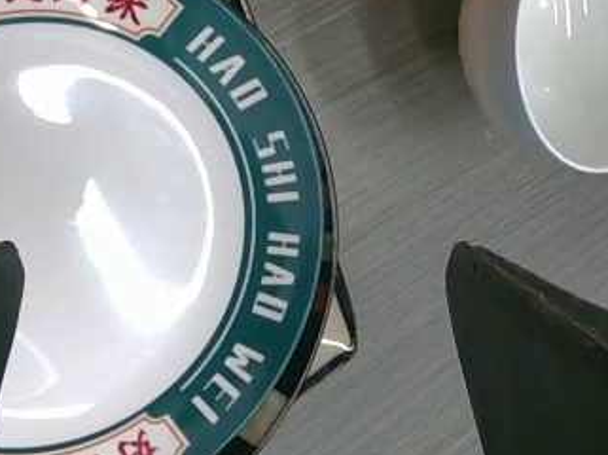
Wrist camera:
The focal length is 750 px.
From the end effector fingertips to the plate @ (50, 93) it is 12.9 centimetres.
